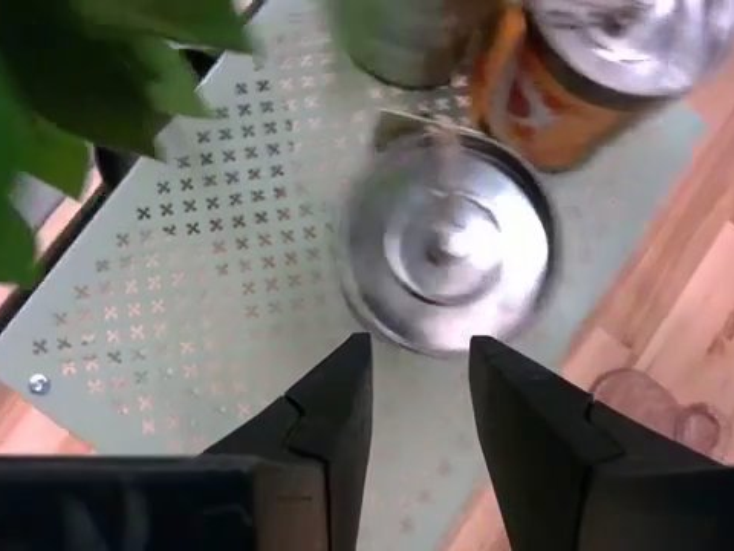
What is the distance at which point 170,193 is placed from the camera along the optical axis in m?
0.253

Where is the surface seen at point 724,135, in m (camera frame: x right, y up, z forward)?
(0.337, 0.132, 0.456)

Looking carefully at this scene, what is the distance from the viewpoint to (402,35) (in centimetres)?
22.6

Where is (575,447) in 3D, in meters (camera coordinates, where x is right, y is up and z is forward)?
(0.026, -0.021, 0.061)

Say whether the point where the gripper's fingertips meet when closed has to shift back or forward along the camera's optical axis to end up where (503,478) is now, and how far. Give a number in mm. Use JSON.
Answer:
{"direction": "back", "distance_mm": 24}

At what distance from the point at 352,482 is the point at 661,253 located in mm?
452

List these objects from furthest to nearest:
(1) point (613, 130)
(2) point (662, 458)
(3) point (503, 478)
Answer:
(1) point (613, 130) > (3) point (503, 478) > (2) point (662, 458)

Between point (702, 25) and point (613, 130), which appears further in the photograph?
point (613, 130)

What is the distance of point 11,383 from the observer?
24.2cm

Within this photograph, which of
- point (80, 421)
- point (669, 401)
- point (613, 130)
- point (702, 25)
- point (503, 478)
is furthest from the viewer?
point (669, 401)

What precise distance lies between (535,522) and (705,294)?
0.457 m

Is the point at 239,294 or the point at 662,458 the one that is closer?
the point at 662,458

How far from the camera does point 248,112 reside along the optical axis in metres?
0.258

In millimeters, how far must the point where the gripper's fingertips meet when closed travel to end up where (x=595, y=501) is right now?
55

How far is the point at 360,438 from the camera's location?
84mm

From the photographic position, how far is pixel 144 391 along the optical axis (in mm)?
245

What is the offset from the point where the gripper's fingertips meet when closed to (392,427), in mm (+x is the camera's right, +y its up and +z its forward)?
(1, -61, 154)

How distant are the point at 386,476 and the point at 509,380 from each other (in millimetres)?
200

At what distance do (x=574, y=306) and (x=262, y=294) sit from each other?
6.67 inches

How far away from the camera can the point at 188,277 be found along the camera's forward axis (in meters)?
0.251

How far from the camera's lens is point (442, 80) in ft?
0.858

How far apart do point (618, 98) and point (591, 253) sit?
11.4cm

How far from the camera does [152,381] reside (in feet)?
0.806

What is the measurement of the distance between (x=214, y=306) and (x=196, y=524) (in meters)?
0.224

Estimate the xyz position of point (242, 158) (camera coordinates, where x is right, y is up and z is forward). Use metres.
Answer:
(-0.064, 0.060, 0.256)

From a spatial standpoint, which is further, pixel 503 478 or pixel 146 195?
pixel 146 195

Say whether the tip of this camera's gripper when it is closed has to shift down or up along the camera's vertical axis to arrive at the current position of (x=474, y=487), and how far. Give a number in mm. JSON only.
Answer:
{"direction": "down", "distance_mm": 92}
